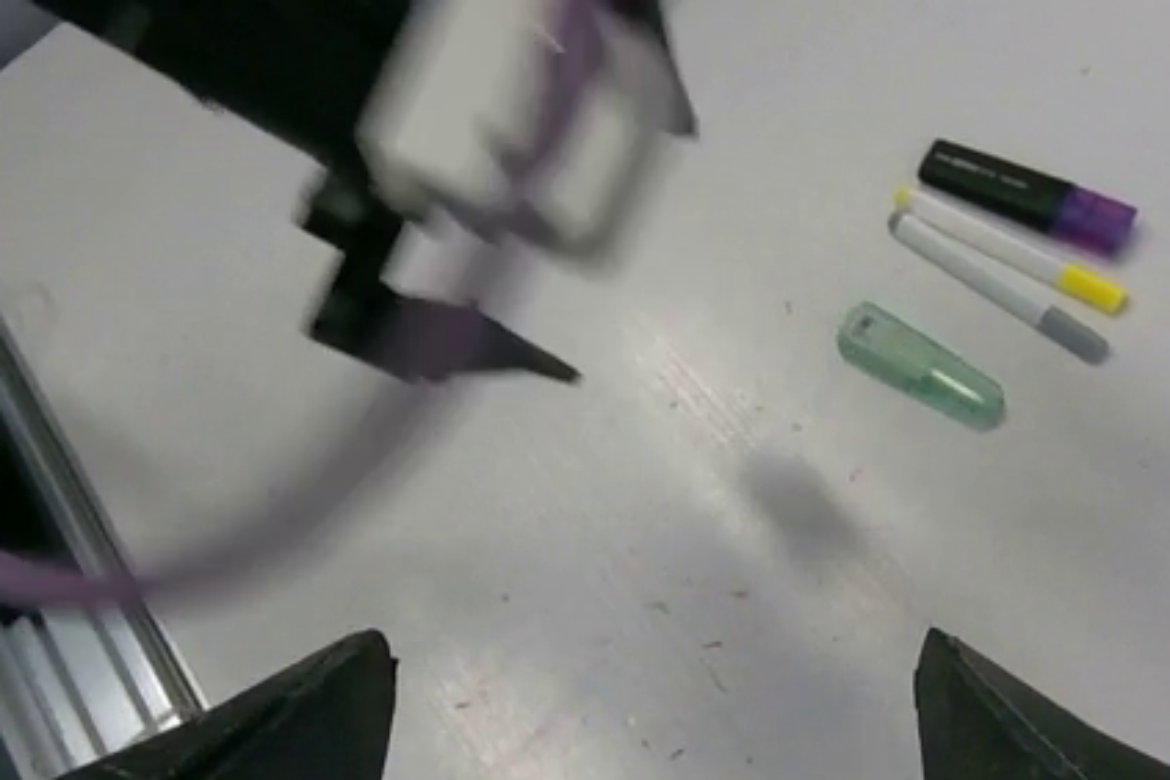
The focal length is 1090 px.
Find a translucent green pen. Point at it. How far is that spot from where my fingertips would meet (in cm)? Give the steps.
Where the fingertips would meet: pixel (647, 660), depth ≈ 14.9 cm
Translucent green pen: pixel (878, 344), depth ≈ 51.9 cm
Forward = object depth - fingertip depth = 51.9 - 14.9 = 37.0 cm
Right of the fingertips ≈ 9.7 cm
Down from the fingertips ≈ -10.5 cm
Straight-line distance = √(forward² + right² + down²) = √(37.0² + 9.7² + (-10.5)²) = 39.7 cm
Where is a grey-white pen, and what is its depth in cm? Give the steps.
Pixel: (916, 233)
Edge pixels: (892, 219), (1104, 355)
Span in the image = √((1104 - 892)² + (355 - 219)²) = 252 px
Actual span ≈ 12.2 cm
Depth = focal length · actual span / span in the image = 1090 · 12.2 / 252 = 52.8 cm
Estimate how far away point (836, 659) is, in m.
0.494
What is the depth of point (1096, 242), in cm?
51.5
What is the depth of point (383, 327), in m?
0.282
